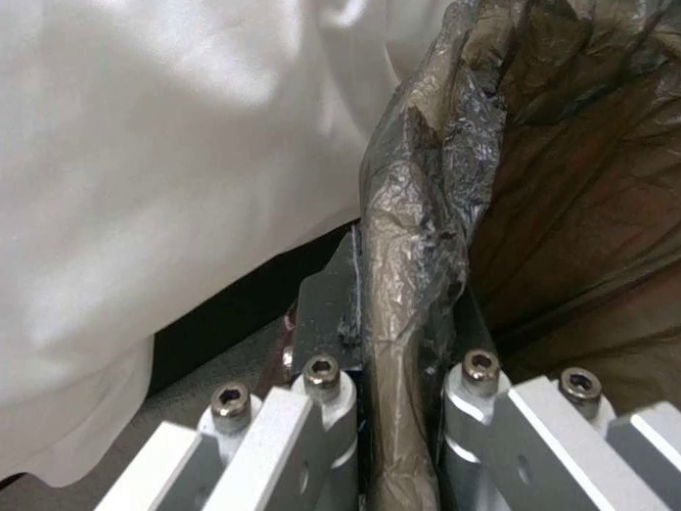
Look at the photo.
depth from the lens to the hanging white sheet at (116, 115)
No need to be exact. 6 inches
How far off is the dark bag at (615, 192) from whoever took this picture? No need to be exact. 8 inches
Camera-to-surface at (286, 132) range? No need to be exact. 7 inches
